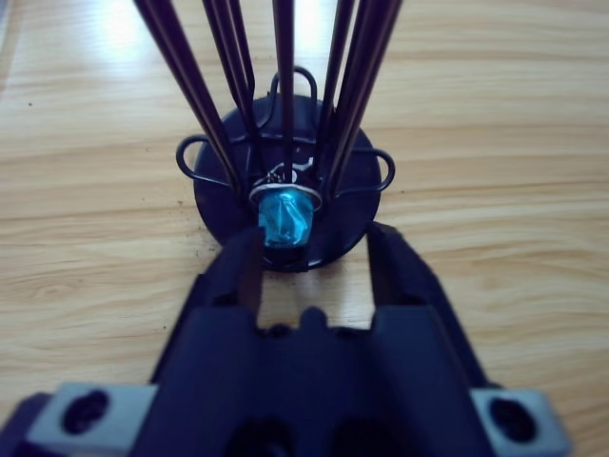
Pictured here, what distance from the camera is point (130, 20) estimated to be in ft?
0.609

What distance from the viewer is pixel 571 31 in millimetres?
214

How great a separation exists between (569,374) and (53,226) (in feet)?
1.049

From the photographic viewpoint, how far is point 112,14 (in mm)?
186

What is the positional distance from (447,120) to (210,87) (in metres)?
0.158

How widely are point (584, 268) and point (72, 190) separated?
0.323 meters

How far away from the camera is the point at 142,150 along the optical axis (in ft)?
0.563

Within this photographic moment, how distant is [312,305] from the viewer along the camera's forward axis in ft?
0.539

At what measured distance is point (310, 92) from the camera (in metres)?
0.187

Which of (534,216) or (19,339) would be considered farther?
(534,216)

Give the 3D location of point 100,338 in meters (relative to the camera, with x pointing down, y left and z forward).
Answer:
(0.052, 0.115, 0.152)

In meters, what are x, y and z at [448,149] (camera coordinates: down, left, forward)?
(-0.061, -0.091, 0.188)

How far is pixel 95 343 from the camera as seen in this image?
0.152 metres

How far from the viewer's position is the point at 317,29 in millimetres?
196

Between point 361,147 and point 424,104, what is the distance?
0.060 m

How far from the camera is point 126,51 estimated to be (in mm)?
182

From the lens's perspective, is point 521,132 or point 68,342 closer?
point 68,342

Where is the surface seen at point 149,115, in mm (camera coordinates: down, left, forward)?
(-79, 101, 176)

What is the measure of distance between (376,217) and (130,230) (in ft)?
0.477

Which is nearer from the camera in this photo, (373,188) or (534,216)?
(373,188)

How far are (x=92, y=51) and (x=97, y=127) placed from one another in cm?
5.6
